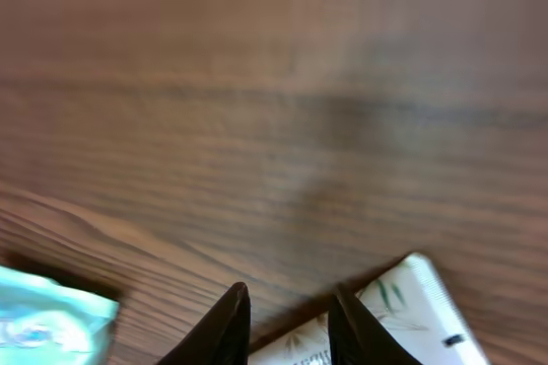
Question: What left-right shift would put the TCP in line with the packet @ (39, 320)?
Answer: Left by 12.8 centimeters

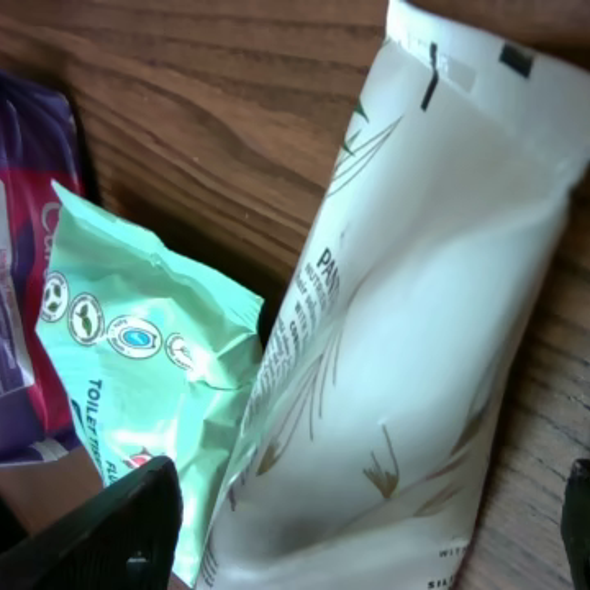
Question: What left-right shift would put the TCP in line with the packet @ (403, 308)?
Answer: Right by 0.5 centimeters

